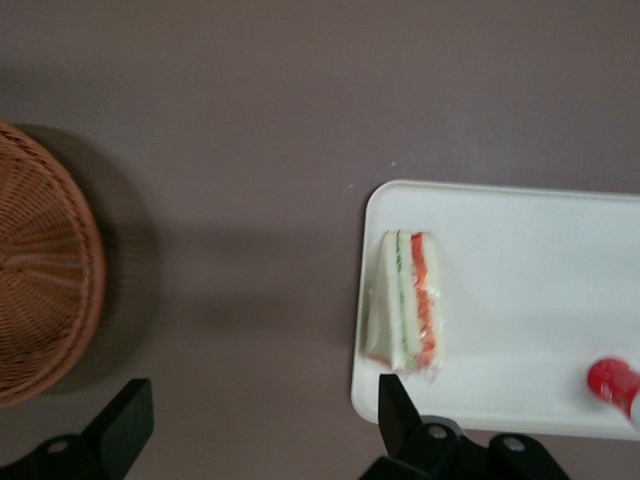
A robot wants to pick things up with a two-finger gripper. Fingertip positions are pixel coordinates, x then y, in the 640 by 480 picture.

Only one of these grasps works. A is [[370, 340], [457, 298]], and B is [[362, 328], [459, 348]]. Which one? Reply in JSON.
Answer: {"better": "B", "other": "slips"}

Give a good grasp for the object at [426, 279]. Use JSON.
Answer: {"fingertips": [[362, 323], [462, 317]]}

